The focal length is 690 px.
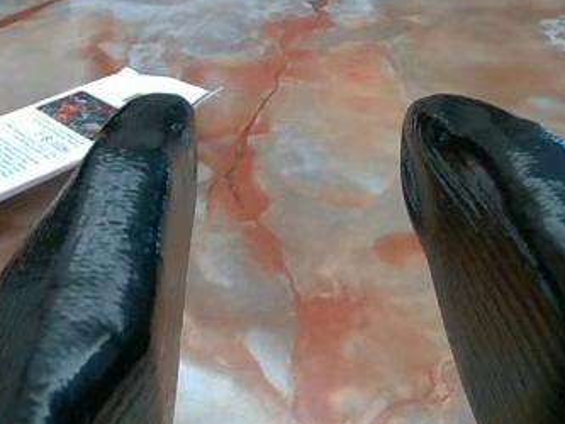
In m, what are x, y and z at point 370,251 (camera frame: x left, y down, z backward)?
(-0.035, 0.015, -0.285)

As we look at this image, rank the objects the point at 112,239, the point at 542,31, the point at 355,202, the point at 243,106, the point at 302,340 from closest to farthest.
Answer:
the point at 112,239, the point at 302,340, the point at 355,202, the point at 243,106, the point at 542,31

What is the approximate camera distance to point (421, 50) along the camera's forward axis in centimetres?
46.3

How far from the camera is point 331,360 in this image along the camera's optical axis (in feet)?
0.784

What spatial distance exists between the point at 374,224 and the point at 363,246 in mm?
16

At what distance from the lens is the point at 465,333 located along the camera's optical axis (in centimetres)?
8.4

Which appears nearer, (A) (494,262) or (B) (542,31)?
(A) (494,262)

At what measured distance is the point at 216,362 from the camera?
23.6 centimetres

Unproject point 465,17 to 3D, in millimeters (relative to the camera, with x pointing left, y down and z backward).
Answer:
(-136, -146, -519)

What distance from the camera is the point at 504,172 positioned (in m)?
0.073

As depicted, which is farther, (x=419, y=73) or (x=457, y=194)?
(x=419, y=73)

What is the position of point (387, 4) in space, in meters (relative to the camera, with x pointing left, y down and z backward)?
(-0.083, -0.165, -0.541)

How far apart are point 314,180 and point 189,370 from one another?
12.4cm

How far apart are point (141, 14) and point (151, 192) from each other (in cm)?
49.4

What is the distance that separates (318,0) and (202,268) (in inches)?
13.46

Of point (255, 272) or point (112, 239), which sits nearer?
point (112, 239)

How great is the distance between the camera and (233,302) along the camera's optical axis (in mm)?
259

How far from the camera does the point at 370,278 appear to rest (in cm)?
27.2

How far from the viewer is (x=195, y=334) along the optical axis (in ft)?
0.806

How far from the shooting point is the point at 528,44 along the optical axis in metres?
0.473

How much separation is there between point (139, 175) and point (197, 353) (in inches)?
7.05

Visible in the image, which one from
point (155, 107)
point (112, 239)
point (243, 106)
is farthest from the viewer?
point (243, 106)

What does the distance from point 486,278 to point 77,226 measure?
0.137ft
